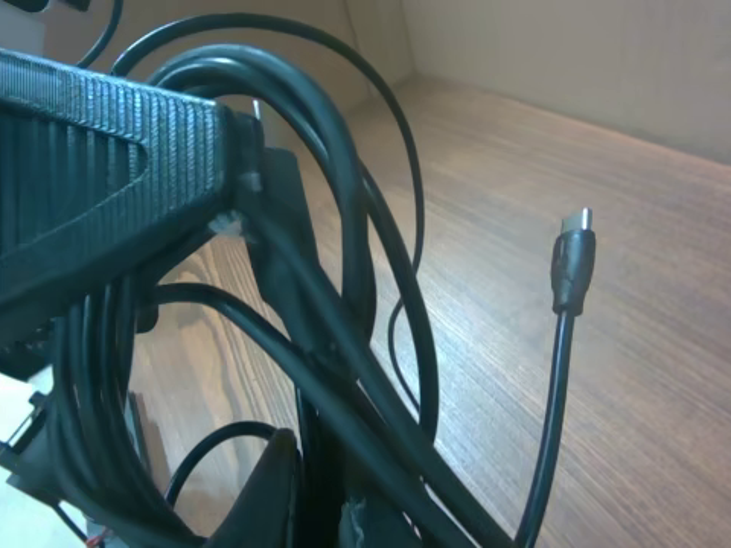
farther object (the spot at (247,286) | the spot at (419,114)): The spot at (419,114).
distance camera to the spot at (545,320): 523 millimeters.
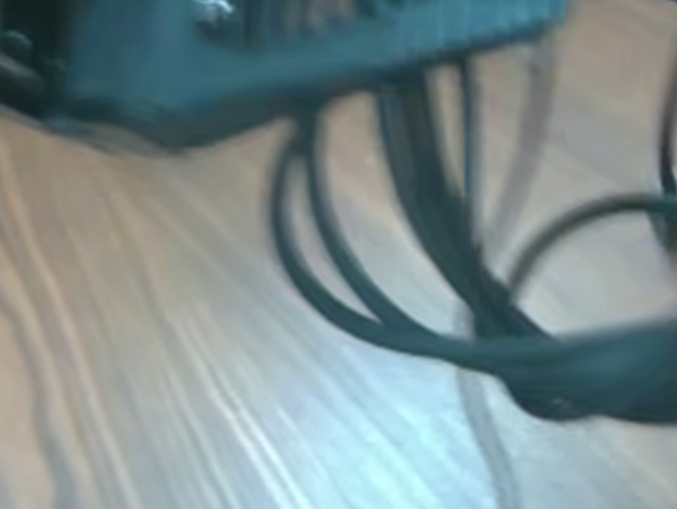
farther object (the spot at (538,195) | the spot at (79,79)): The spot at (538,195).
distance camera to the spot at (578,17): 791 millimeters.
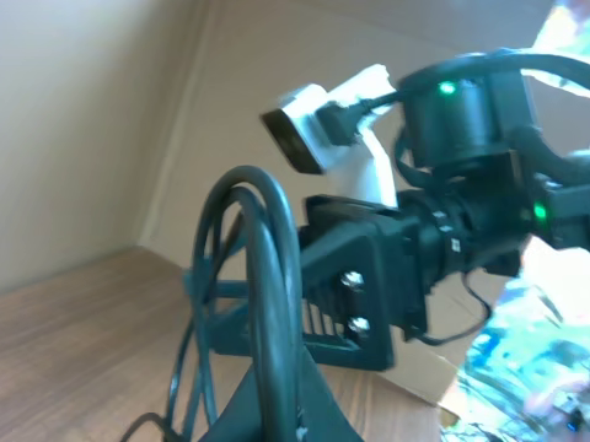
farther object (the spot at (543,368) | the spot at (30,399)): The spot at (543,368).
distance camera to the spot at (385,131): 735 millimeters.
